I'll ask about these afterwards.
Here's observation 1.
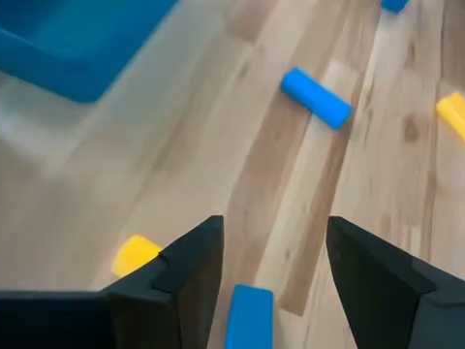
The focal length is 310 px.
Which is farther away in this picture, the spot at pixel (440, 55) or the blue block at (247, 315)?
The spot at pixel (440, 55)
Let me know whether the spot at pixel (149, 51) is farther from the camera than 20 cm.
Yes
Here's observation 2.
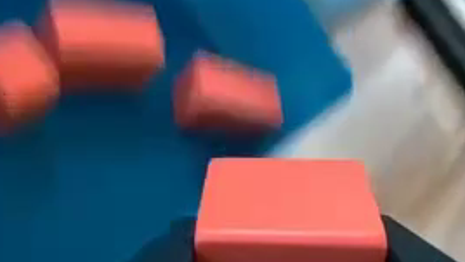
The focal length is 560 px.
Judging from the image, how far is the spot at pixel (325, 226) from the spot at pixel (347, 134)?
35 cm
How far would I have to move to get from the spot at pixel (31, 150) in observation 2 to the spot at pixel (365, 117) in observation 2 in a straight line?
28 cm
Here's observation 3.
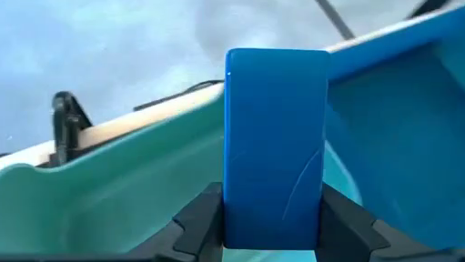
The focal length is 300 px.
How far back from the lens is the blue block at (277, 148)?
8 cm
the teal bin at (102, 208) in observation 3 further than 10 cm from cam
Yes
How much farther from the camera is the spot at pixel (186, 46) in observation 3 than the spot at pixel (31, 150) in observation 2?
111 cm
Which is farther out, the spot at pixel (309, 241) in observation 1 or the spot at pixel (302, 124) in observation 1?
The spot at pixel (302, 124) in observation 1
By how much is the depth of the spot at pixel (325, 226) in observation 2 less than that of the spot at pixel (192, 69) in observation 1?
23 cm
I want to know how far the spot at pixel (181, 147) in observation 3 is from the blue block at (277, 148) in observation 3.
19 cm
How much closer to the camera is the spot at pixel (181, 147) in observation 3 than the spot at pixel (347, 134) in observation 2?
17 cm
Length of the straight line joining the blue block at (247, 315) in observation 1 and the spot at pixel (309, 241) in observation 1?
8 cm
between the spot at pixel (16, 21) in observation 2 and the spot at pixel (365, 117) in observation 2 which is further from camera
The spot at pixel (365, 117) in observation 2
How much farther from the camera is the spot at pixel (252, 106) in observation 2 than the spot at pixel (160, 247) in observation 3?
27 cm
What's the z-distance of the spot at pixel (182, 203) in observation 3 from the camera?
25 cm
